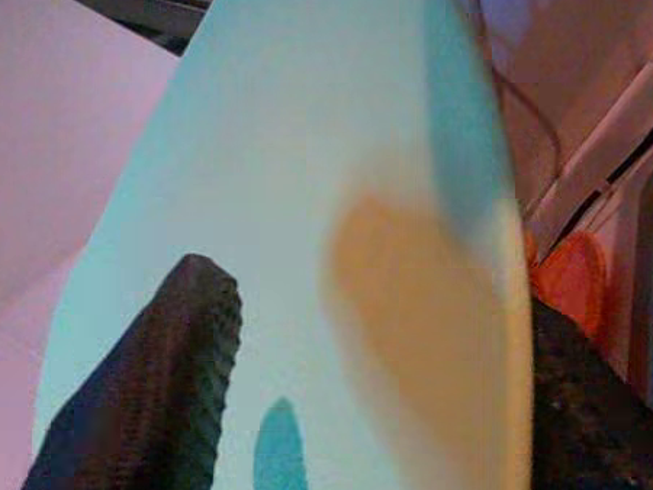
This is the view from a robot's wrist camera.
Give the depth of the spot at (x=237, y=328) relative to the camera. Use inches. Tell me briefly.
The distance from the camera to the spot at (x=237, y=328) is 3.7 in.
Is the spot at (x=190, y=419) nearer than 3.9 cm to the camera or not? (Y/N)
N.
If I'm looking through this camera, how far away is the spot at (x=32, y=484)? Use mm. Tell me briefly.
The spot at (x=32, y=484) appears at a camera distance of 62 mm.
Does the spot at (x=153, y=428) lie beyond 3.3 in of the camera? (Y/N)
N.
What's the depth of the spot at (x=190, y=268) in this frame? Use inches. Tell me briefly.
Relative to the camera, the spot at (x=190, y=268) sits at a depth of 3.7 in.
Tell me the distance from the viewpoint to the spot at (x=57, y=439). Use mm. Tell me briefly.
The z-distance from the camera to the spot at (x=57, y=439) is 65 mm.
